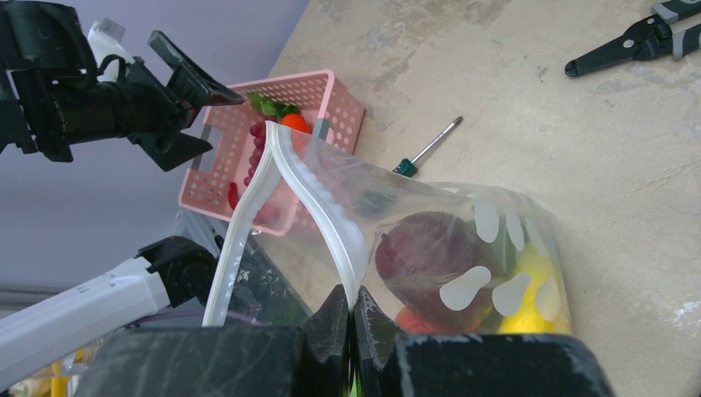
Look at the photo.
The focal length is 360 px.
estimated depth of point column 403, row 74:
47.4 cm.
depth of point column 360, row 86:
51.8 cm.
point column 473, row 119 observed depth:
39.5 cm.
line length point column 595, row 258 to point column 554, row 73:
18.5 cm.
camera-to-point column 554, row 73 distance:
35.3 cm.
